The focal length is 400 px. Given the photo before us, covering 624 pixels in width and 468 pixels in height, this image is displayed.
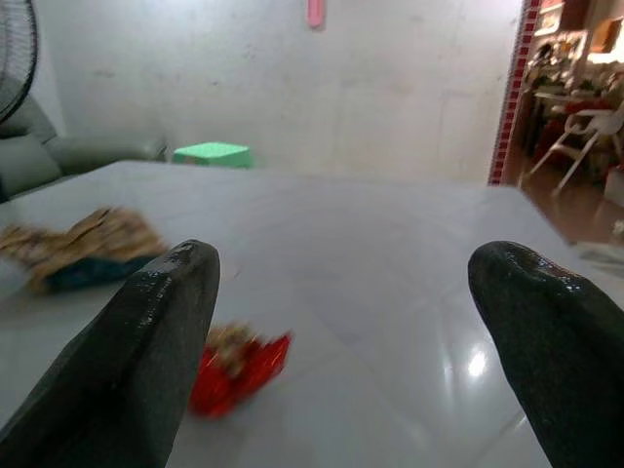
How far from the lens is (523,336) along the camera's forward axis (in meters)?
0.079

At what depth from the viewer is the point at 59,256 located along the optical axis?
34.2 cm

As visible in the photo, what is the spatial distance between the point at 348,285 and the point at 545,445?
11.36 inches

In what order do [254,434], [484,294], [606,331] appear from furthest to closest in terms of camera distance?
[254,434]
[484,294]
[606,331]

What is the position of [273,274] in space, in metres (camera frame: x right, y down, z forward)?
(-0.034, 0.042, 0.378)

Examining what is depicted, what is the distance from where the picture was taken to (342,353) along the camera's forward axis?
0.899 feet

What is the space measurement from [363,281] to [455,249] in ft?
0.454

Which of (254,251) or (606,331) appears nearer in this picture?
(606,331)

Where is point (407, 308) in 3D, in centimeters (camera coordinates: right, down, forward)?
(8.1, 6.5, 32.8)

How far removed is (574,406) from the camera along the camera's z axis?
66 mm

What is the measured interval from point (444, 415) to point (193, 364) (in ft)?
0.630

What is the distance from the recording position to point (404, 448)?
0.205 metres

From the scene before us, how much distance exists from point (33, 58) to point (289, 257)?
0.552 m

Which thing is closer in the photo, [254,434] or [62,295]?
[254,434]

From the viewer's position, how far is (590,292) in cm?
7.1

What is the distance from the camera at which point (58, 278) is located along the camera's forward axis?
1.114 ft

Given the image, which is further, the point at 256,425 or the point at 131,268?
the point at 131,268

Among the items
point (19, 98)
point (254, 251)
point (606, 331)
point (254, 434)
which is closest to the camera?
point (606, 331)

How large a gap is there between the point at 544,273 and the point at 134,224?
387mm

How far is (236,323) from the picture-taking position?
304mm

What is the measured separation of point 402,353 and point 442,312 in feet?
0.220

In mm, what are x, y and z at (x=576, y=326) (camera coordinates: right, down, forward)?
(45, 16, 66)

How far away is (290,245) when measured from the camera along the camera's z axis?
44.4cm
